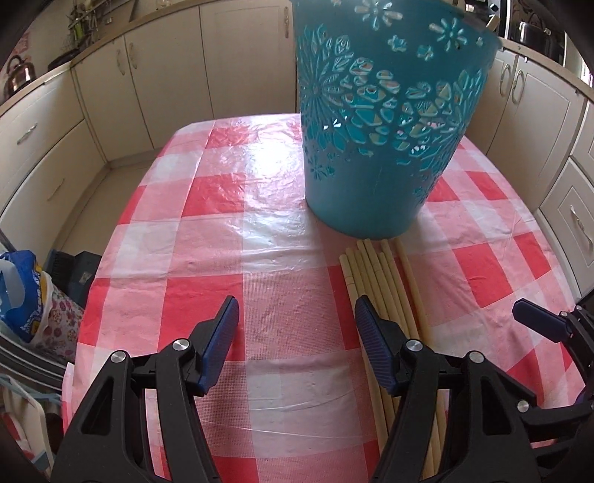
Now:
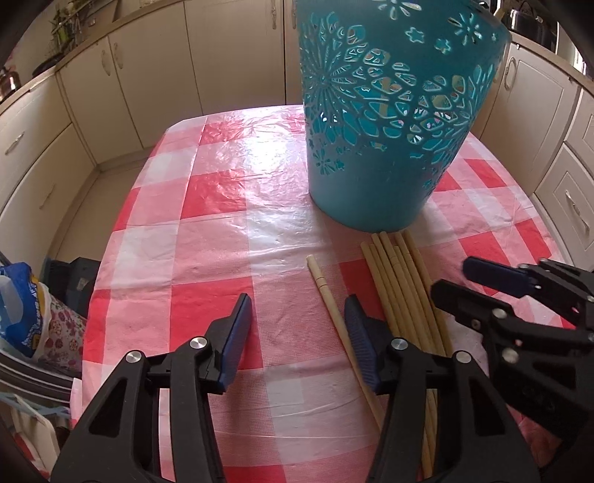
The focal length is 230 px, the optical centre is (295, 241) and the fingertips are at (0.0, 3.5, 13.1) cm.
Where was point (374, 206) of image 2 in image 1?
[364, 212]
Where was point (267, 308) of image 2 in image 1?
[254, 305]
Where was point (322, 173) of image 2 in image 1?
[315, 178]
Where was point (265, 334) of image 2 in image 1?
[250, 329]
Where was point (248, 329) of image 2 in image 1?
[235, 325]
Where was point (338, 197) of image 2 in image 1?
[330, 203]
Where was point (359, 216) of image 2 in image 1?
[350, 222]
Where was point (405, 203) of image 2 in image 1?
[395, 210]
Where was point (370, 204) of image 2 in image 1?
[360, 210]
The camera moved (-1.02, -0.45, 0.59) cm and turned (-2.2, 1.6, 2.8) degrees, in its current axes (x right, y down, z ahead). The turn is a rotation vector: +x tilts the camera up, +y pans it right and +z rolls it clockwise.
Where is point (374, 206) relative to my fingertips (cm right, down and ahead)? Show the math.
Same point in image 1: (364, 212)
Lens distortion: too large to triangulate
Depth by eye ≈ 13.9 cm
Right of the camera ≈ 5.1 cm
Down from the camera ≈ -2.3 cm
From the fingertips = (right, down, depth) − fingertips = (5.1, -2.3, 13.9) − (0.0, 3.5, 13.1) = (5.1, -5.8, 0.8) cm
Between the fingers? no
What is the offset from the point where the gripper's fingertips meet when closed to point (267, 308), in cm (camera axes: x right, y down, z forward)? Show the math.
Same point in image 1: (254, 305)
Lens distortion: small
Corrected for the turn = (254, 305) rotated by (2.2, -1.6, -2.8) degrees = (251, 298)
Shift in x = 251 − 267 = -16 px
Pixels from centre = 251 − 295 = -44 px
Depth = (focal length × move right − pixels from centre × move ahead) / shift = (230 × (-1.02) − (-44) × 0.59) / (-16) = (-234.6 − (-25.96)) / (-16) = -208.64 / (-16) = 13.0 cm
Right of the camera ≈ -1.6 cm
Down from the camera ≈ 4.0 cm
From the fingertips = (right, down, depth) − fingertips = (-1.6, 4.0, 13.0) − (0.0, 3.5, 13.1) = (-1.6, 0.5, -0.1) cm
Between the fingers? yes
